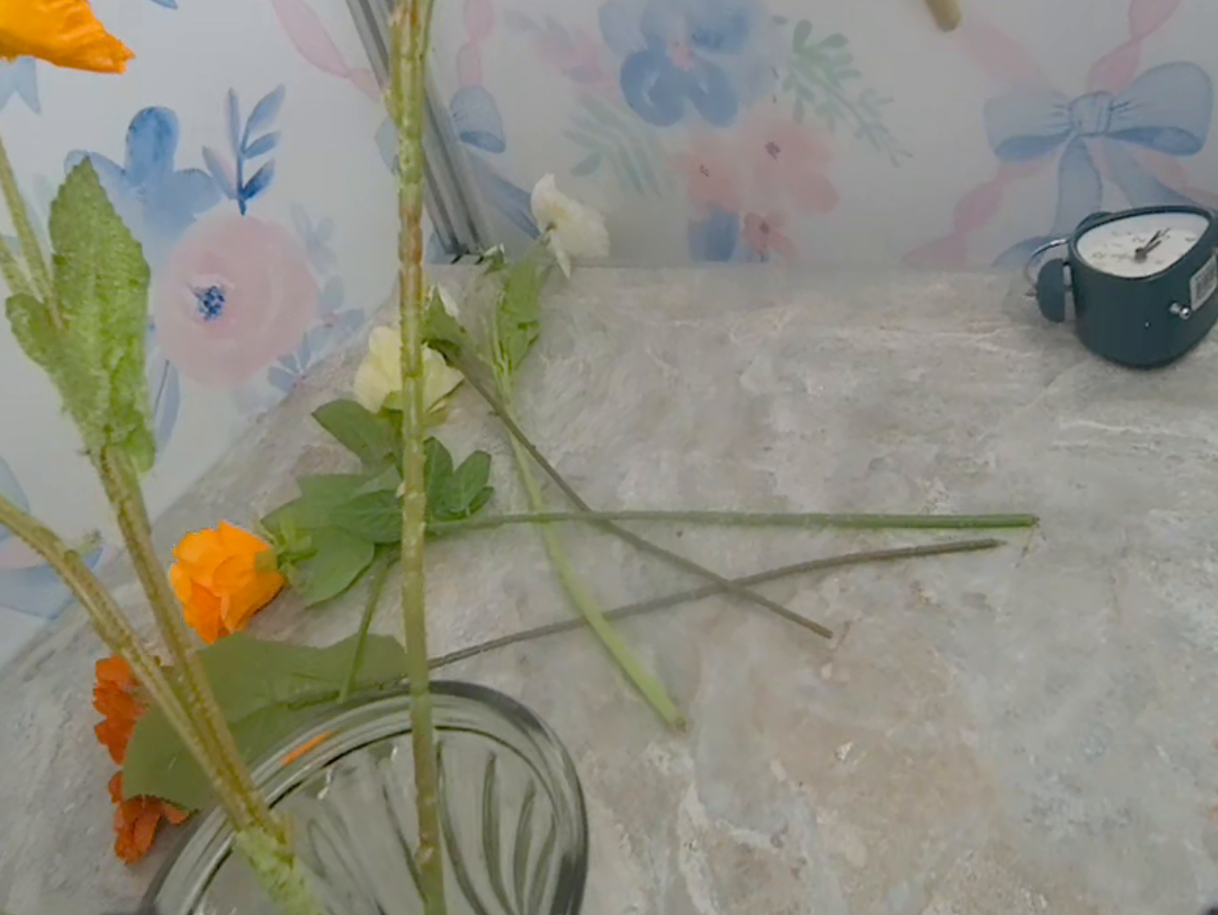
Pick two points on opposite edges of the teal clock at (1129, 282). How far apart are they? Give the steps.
Actual size ≈ 9.0 cm
Edges: (1129, 210), (1129, 365)
Size in pixels = 365 - 210 = 155 px
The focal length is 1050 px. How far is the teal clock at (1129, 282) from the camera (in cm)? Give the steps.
Depth = focal length * actual size / size in pixels = 1050 * 9.0 / 155 = 61.0 cm
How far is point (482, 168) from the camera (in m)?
0.956
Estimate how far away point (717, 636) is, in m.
0.523
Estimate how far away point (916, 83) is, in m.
0.740
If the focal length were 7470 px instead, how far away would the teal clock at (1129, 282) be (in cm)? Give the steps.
Depth = focal length * actual size / size in pixels = 7470 * 9.0 / 155 = 433.7 cm
